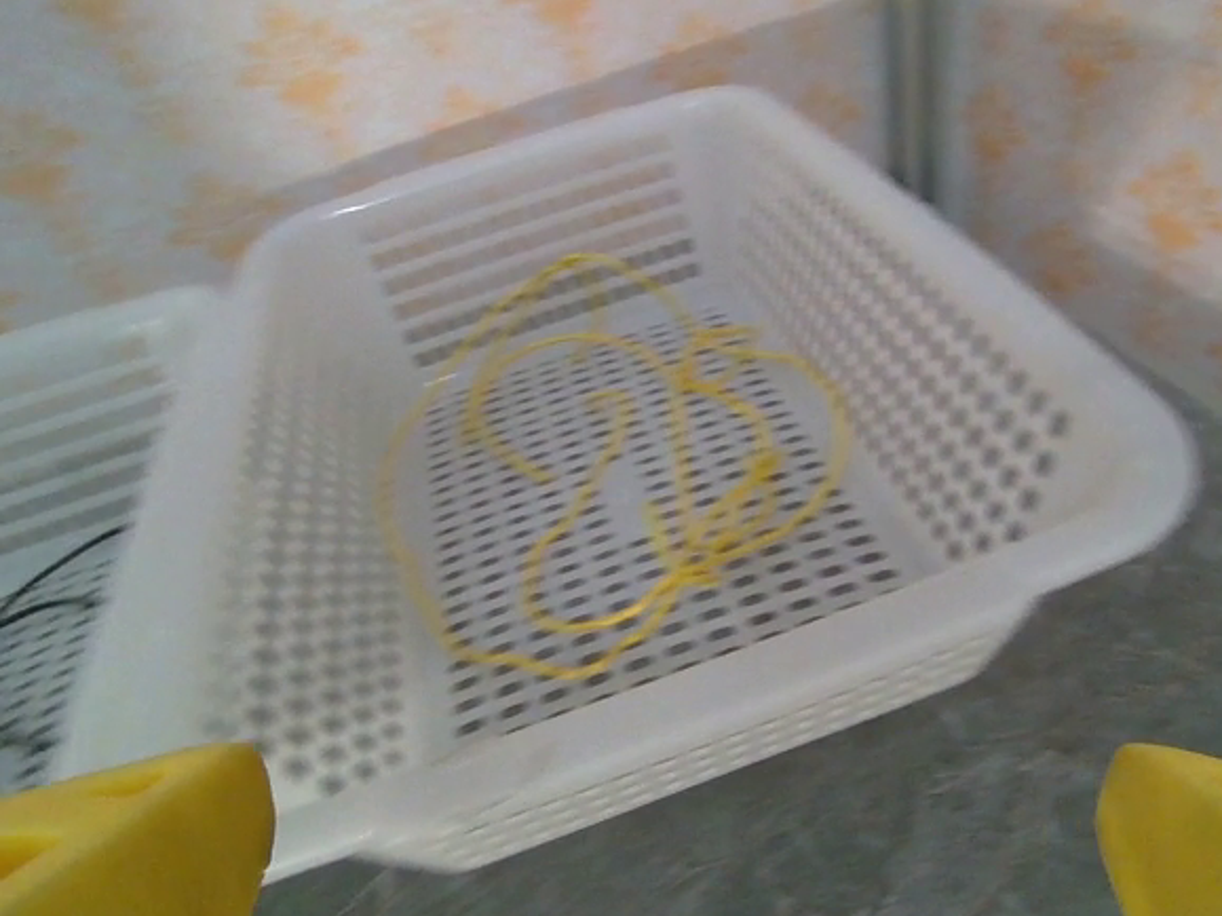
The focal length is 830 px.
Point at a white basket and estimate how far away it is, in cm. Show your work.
Position in the image: (1016, 465)
Endpoints: (98, 651), (1031, 296)
Size in pixels = sqrt((1031 - 98)**2 + (651 - 296)**2) = 998 px
True size ~ 27.7 cm
Distance = focal length * true size / size in pixels = 830 * 27.7 / 998 = 23.0 cm
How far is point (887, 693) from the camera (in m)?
0.245
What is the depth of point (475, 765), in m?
0.166
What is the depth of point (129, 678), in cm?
20.3
